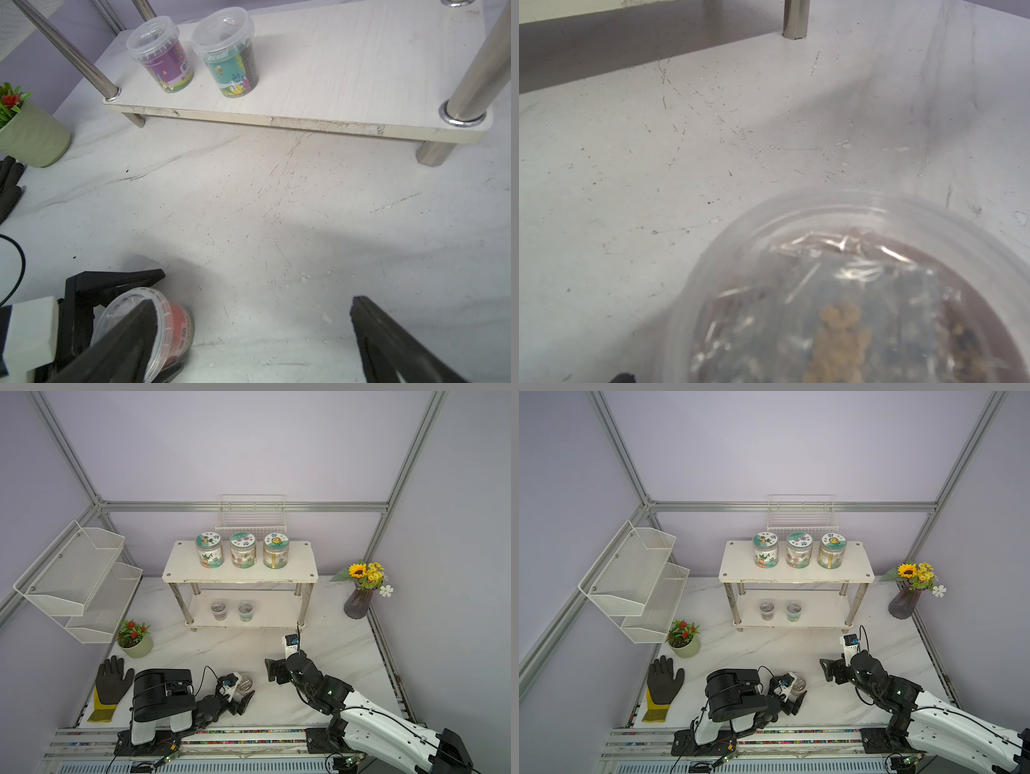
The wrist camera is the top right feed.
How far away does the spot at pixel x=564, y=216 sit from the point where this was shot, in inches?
5.9 inches

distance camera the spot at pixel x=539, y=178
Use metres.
0.168 metres

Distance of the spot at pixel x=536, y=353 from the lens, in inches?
4.2 inches

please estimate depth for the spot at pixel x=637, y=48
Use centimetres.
28.5 centimetres

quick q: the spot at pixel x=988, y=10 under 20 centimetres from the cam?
no

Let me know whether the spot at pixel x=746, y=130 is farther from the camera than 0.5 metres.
no

